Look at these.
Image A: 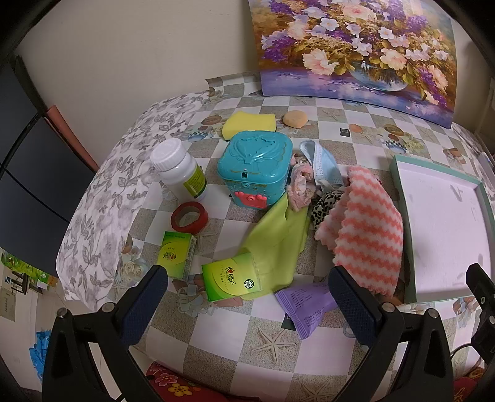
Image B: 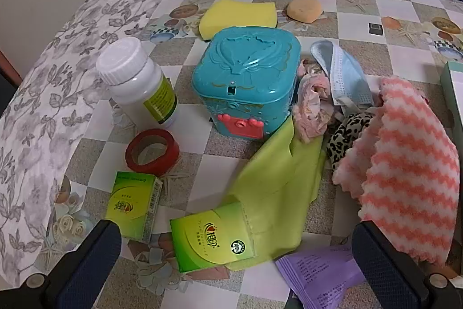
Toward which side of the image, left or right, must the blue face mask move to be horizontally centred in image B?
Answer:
left
